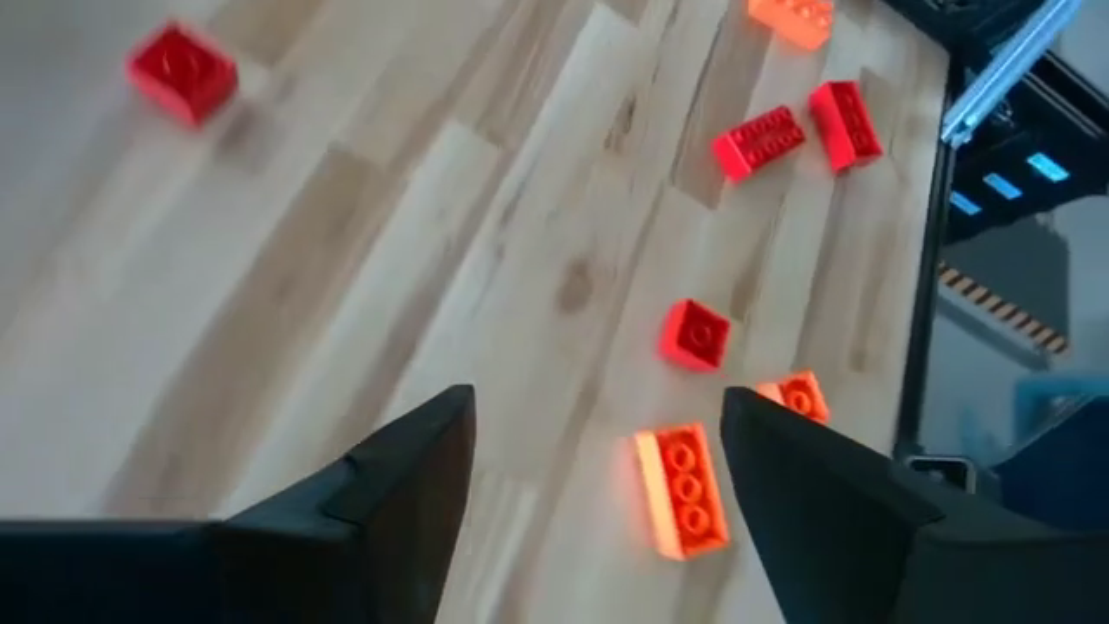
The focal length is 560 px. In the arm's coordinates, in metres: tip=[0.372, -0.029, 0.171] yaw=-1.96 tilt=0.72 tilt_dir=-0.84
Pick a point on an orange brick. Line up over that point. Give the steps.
Orange brick: pixel (681, 494)
Where the gripper would land: (447, 456)
Gap right in the picture ≈ 0.118 m
Gap up in the picture ≈ -0.017 m
Picture right, in the arm's axes = (cos(yaw), sin(yaw)) = (cos(-1.96), sin(-1.96)) = (-0.379, -0.925)
Picture up, in the arm's axes = (-sin(yaw), cos(yaw)) = (0.925, -0.379)
Move = gap right × picture right + gap up × picture up = 0.118 × (-0.379, -0.925) + (-0.017) × (0.925, -0.379) = (-0.060, -0.103) m
Goal = tip + move = (0.372, -0.029) + (-0.060, -0.103) = (0.312, -0.132) m
Length of the move = √((-0.060)² + (-0.103)²) = 0.119 m
Lined up before the move (within 0.02 m)? 0.119 ≥ 0.02, so no
